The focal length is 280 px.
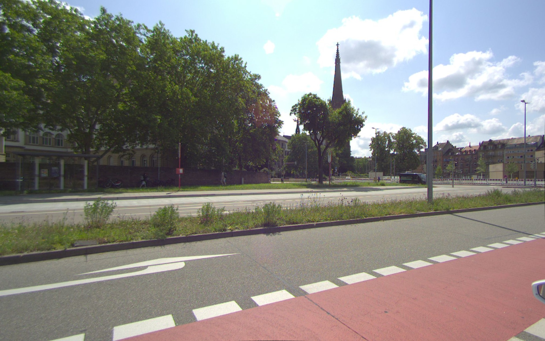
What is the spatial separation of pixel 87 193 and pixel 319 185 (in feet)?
61.8

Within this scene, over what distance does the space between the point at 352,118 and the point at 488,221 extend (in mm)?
25427

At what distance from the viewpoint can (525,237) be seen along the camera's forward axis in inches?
258

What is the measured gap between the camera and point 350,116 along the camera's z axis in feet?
109

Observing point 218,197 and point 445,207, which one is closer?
point 445,207

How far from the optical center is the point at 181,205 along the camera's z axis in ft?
41.1

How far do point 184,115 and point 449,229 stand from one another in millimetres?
30033

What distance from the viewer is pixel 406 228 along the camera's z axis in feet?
24.3

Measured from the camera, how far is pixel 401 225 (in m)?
7.87

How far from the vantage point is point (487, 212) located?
421 inches

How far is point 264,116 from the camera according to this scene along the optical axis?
45.8m

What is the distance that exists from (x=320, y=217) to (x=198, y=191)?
13.6 metres

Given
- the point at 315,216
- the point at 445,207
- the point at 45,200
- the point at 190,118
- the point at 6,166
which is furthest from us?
the point at 190,118

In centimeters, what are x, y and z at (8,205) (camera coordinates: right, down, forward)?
(-1265, 149, 1330)

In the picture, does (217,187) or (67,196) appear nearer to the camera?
(67,196)

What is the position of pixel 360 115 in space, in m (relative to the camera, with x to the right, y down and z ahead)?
(10.17, -6.50, 33.20)

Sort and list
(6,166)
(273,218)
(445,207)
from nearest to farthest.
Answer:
1. (273,218)
2. (445,207)
3. (6,166)

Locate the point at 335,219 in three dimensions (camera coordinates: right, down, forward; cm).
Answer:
(176, 128, 799)

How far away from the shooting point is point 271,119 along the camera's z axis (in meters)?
45.5

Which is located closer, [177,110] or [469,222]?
[469,222]

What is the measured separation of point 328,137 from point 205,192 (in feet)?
61.0

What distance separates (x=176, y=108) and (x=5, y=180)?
14778 mm

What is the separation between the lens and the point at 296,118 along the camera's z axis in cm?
3385
